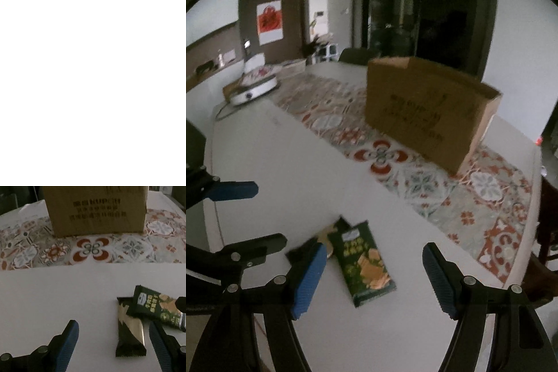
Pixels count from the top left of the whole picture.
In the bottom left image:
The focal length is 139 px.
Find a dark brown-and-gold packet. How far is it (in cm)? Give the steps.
Location: (130, 332)
Edge pixels: (118, 327), (143, 327)
Size in the image = 143 - 118 = 25 px
Actual size ≈ 3.5 cm
Depth = focal length × actual size / size in the image = 139 × 3.5 / 25 = 19.5 cm
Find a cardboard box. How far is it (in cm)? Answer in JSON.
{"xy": [96, 203], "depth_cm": 26.3}
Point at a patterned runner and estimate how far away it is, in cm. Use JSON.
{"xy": [29, 251], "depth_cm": 31.5}
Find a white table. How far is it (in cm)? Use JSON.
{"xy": [25, 310], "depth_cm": 21.2}
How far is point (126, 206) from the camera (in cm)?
27.1
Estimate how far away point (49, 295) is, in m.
0.230
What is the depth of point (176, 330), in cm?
18.6
